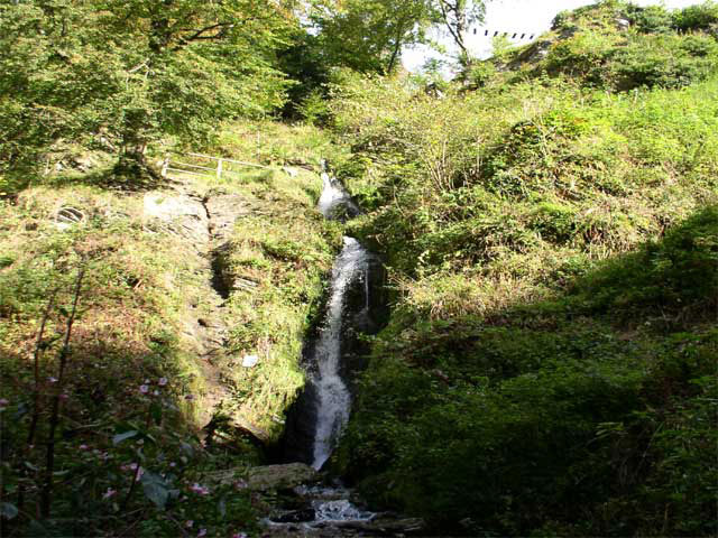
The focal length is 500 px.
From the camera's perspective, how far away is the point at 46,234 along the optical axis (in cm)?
962

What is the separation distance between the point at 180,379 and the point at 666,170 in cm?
936

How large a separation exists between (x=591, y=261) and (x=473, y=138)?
4.28 meters

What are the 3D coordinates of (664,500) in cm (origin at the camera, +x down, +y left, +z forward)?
(161, -212, 347)

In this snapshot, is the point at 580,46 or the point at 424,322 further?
the point at 580,46

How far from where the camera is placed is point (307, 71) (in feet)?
90.4

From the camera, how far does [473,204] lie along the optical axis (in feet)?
32.5

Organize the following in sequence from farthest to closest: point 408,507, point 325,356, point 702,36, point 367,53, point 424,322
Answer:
point 367,53 → point 702,36 → point 325,356 → point 424,322 → point 408,507

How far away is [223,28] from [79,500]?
16935 millimetres

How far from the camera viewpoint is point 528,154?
10062mm

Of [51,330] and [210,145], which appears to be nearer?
[51,330]

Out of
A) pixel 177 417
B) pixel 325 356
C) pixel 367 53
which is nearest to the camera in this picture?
pixel 177 417

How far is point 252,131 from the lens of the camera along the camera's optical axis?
2206cm

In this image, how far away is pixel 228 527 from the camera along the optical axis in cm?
326

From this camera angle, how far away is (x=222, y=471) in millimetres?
4926

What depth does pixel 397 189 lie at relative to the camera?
12852 mm

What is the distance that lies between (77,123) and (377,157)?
7.26 metres

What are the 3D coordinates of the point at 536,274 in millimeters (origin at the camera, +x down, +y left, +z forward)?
(84, -2948, 8273)

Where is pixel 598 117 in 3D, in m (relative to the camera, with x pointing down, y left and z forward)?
(-3.27, -5.16, 10.75)

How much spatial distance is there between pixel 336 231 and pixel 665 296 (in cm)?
866

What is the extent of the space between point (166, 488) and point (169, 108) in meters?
12.7

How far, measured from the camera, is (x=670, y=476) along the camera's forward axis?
3.55 metres

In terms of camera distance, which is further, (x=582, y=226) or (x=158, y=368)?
(x=582, y=226)
